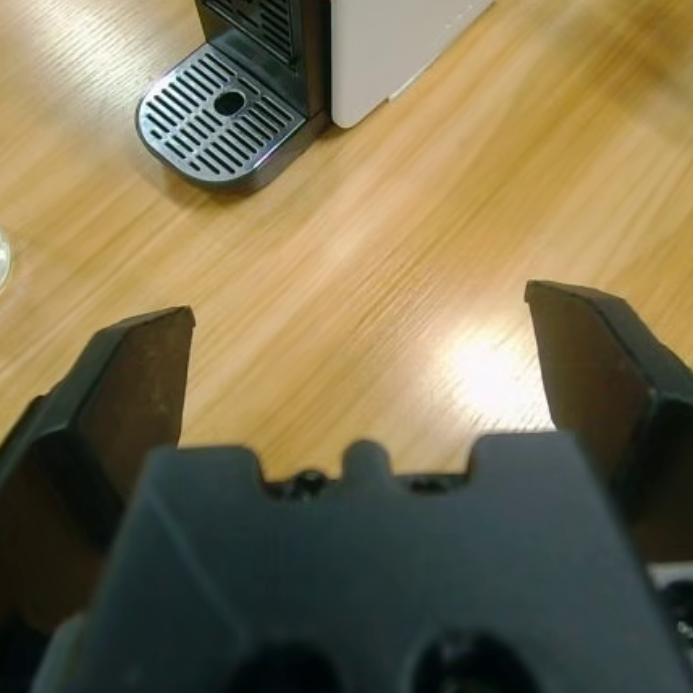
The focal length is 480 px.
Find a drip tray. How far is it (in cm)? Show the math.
Position in the image: (210, 120)
Edge pixels: (158, 80), (277, 172)
Size in pixels = sqrt((277 - 158)^2 + (172 - 80)^2) = 150 px
True size ≈ 8.8 cm
Distance = focal length * true size / size in pixels = 480 * 8.8 / 150 = 28.2 cm
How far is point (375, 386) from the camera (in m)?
0.27
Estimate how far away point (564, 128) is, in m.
0.32
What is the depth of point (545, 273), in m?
0.29
